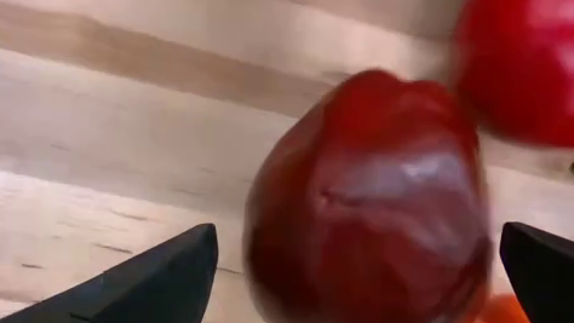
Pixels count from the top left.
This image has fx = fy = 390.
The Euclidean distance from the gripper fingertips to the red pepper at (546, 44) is 7.7 centimetres.
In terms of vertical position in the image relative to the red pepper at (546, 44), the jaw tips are further down.
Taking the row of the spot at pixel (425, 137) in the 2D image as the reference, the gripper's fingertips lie below it.
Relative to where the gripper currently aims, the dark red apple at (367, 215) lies 0.2 centimetres to the left and 1.5 centimetres up.
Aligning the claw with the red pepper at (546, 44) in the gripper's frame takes 5.3 centimetres to the right and 5.1 centimetres up.
